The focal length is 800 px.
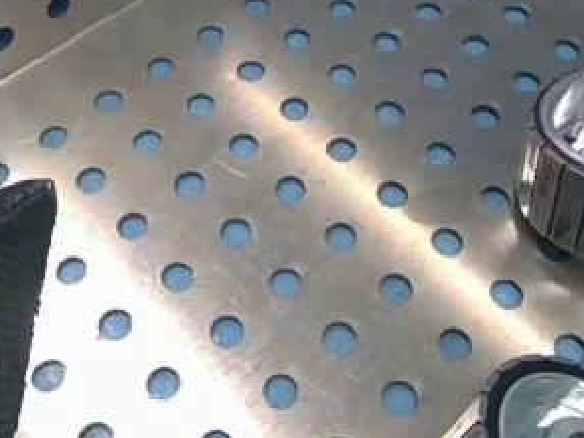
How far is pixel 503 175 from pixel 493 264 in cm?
2.5

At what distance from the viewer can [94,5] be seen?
0.693 ft

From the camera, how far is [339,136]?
0.205 meters

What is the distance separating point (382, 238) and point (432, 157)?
29mm

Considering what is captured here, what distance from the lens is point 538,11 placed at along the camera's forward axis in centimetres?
22.9

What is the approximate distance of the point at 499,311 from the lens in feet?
0.601

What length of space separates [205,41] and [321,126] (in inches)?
1.68

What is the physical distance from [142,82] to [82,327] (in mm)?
69

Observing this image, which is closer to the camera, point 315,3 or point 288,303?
point 288,303

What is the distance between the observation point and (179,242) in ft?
0.614

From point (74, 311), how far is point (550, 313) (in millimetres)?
104

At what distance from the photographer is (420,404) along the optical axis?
172 millimetres

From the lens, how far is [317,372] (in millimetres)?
174

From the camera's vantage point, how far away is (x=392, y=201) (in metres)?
0.198

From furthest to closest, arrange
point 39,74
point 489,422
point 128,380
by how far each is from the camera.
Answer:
point 39,74 → point 128,380 → point 489,422

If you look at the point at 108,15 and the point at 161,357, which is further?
the point at 108,15

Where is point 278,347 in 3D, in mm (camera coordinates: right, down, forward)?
(-3, 27, 176)

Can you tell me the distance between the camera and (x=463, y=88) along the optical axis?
0.704 ft

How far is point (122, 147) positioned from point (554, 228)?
0.340 ft

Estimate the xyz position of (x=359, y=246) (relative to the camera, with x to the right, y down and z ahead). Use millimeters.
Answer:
(15, 6, 190)

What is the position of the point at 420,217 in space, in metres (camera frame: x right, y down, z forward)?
(0.030, -0.001, 0.194)

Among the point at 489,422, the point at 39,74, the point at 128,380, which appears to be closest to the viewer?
the point at 489,422
